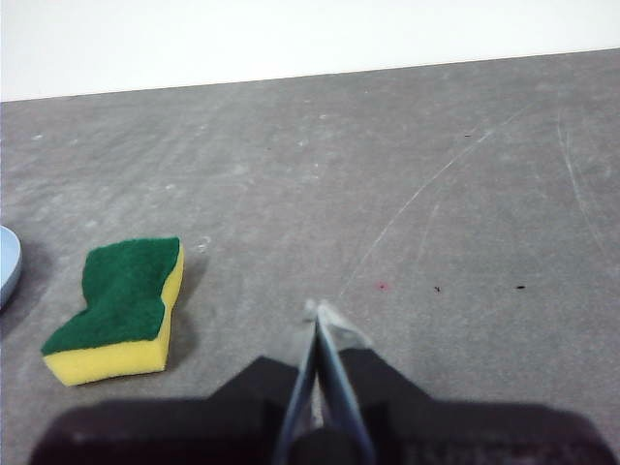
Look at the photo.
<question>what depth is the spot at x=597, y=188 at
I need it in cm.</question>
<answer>37.5 centimetres</answer>
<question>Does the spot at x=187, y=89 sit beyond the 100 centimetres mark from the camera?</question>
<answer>no</answer>
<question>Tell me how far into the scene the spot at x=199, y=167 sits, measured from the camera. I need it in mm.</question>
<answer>501 millimetres</answer>
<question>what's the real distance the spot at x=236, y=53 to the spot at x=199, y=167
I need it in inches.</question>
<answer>13.3 inches</answer>
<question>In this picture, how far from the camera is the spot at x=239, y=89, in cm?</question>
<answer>73.8 centimetres</answer>
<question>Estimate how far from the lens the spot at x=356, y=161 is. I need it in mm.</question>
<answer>471 millimetres</answer>
